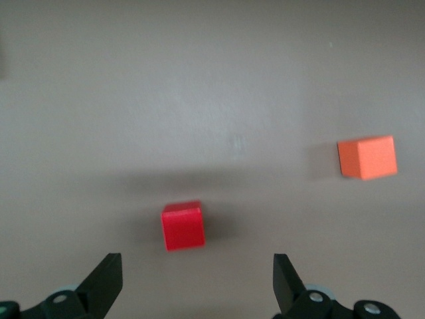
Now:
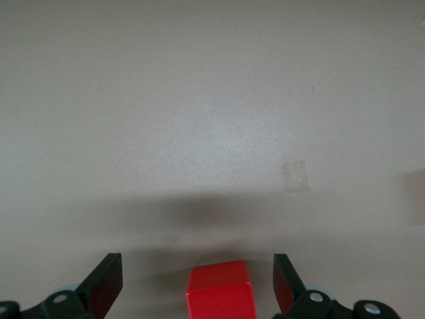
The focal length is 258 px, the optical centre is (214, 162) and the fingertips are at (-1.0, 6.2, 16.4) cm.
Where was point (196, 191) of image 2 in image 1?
[169, 154]
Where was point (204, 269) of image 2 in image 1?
[173, 205]
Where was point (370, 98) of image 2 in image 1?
[290, 93]
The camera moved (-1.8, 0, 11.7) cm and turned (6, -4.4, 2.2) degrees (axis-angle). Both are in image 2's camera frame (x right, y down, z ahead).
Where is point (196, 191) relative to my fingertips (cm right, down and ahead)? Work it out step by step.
In image 1: (169, 154)
Lens distortion: small
Without the rotation = (169, 154) rotated by (-6, 4.4, -2.2) degrees = (189, 182)
Disparity in y = 182 - 191 = -9 px, too small to triangulate
Estimated depth: about 24.1 cm
Right of the camera = (x - centre x) * depth / focal length = (196 - 214) * 24.1 / 258 = -1.7 cm
Down from the camera = (y - centre y) * depth / focal length = (191 - 162) * 24.1 / 258 = 2.7 cm
Offset = (right, down, depth) - fingertips = (-1.7, 2.7, 24.1) - (-1.0, 6.2, 16.4) = (-0.7, -3.5, 7.7) cm
Between the fingers? no
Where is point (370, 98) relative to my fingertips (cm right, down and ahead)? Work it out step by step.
In image 1: (290, 93)
Lens distortion: small
Without the rotation = (290, 93) rotated by (-6, 4.4, -2.2) degrees = (308, 117)
Disparity in x = 308 - 370 = -62 px
Pixels from centre = 308 - 214 = 94 px
Depth = (focal length * move right - pixels from centre * move ahead) / disparity = (258 * (-1.8) - 94 * 11.7) / (-62) = (-464.4 - 1099.8) / (-62) = -1564.2 / (-62) = 25.2 cm
Right of the camera: about 15.4 cm
Down from the camera: about -6.4 cm
Offset = (right, down, depth) - fingertips = (15.4, -6.4, 25.2) - (-1.0, 6.2, 16.4) = (16.4, -12.6, 8.8) cm
Between the fingers? no
